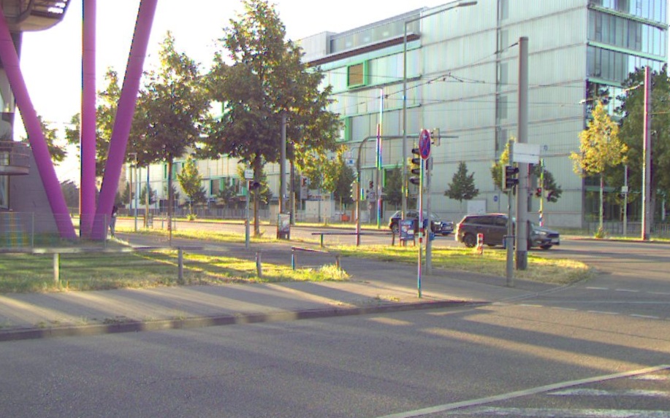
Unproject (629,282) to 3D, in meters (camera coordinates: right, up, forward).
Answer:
(6.81, -1.68, 18.37)

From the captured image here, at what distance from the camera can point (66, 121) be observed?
185 ft

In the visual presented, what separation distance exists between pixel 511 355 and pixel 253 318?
396 centimetres

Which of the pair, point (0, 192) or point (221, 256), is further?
point (0, 192)

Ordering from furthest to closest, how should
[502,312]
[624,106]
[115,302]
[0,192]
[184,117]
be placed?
1. [624,106]
2. [184,117]
3. [0,192]
4. [502,312]
5. [115,302]

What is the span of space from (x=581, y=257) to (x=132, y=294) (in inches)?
682

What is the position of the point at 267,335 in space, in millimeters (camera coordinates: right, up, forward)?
(-873, -1544, 9077)

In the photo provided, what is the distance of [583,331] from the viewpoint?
1052 centimetres

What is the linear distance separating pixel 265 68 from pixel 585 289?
1048 inches

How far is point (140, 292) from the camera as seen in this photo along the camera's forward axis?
478 inches

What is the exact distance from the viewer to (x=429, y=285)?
16786 millimetres

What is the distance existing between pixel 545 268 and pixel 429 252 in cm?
542

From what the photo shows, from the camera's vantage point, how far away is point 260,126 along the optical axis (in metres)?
37.2

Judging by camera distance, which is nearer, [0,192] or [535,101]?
[0,192]

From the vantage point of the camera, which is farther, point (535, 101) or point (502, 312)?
point (535, 101)

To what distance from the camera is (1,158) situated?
112 feet

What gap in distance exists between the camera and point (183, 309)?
10733 millimetres

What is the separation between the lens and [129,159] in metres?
47.1

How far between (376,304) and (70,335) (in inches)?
234

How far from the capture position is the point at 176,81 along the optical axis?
4764cm

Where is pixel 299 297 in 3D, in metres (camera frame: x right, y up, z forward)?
(-0.65, -1.50, 12.70)

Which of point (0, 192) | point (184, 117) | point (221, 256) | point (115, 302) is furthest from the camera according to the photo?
point (184, 117)

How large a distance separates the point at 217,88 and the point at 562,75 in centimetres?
5088
